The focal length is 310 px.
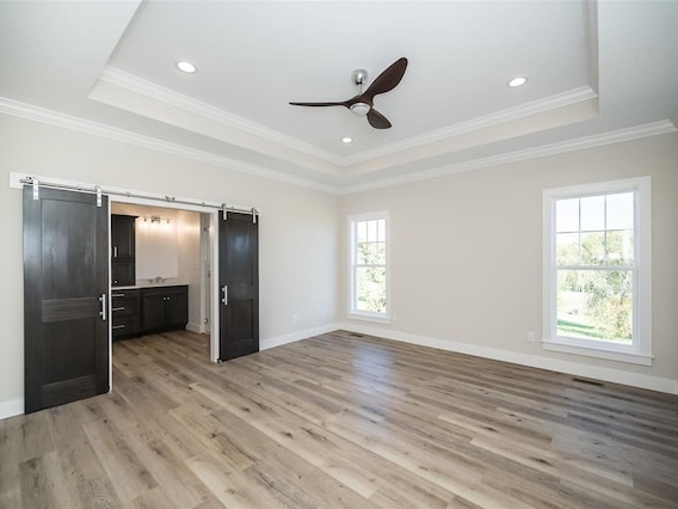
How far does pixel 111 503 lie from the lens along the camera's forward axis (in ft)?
6.03

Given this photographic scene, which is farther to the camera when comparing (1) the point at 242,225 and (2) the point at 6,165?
(1) the point at 242,225

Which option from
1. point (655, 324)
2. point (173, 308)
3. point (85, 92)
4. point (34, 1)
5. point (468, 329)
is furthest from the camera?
point (173, 308)

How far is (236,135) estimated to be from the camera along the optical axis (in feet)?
12.8

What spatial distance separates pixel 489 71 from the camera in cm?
286

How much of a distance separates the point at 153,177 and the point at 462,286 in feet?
14.8

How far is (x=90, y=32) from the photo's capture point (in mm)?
2065

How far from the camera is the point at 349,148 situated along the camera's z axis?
4.83m

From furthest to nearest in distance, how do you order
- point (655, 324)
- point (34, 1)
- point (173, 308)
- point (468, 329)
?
point (173, 308)
point (468, 329)
point (655, 324)
point (34, 1)

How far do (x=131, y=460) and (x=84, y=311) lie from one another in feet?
5.67

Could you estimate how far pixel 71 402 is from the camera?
10.2 ft

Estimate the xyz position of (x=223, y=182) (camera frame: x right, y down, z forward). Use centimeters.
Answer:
(-167, -105, 450)

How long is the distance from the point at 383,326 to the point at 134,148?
4.59 m

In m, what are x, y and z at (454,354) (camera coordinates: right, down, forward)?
(1.74, 1.50, 4.67)

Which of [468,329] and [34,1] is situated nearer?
[34,1]

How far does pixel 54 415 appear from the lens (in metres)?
2.87

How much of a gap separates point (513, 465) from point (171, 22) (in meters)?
4.00

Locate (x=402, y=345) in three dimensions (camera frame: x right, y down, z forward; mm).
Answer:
(1063, 1513, 5128)

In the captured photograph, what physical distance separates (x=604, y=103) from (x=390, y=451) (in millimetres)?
3632

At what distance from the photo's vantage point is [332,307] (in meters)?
6.22

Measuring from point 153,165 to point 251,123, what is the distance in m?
1.30

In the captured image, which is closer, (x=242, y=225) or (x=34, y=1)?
(x=34, y=1)

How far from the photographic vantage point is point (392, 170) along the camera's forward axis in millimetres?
5043
